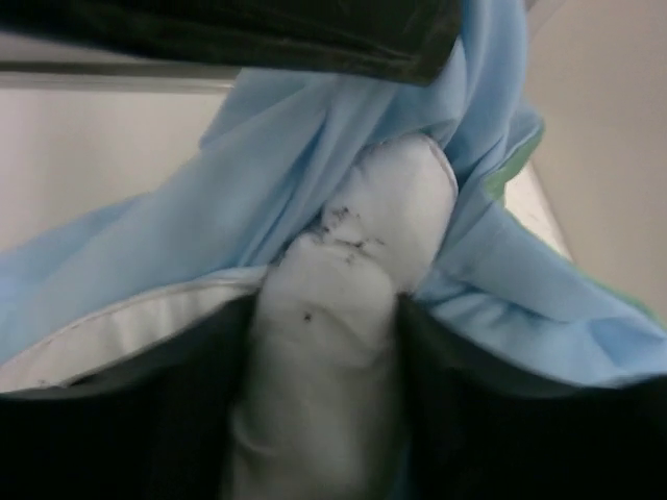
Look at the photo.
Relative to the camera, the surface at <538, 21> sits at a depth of 49.8 centimetres.
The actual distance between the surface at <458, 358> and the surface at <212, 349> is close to 5.9 centimetres.
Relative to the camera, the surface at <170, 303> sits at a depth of 12.2 centimetres.
